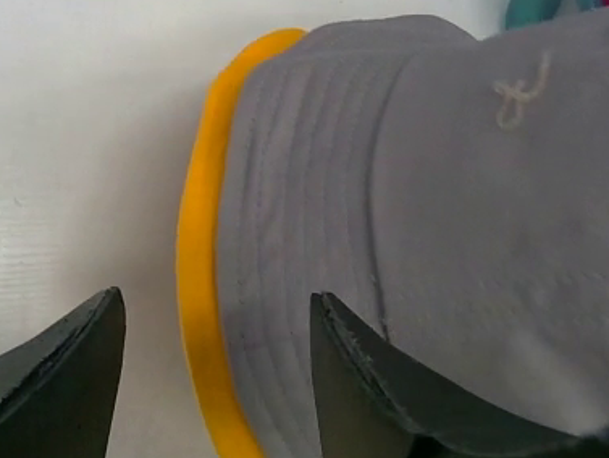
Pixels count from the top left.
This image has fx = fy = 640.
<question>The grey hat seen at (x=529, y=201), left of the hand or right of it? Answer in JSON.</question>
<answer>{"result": "right"}</answer>
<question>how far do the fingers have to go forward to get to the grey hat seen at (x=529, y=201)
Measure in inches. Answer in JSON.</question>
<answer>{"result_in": 0.8}</answer>
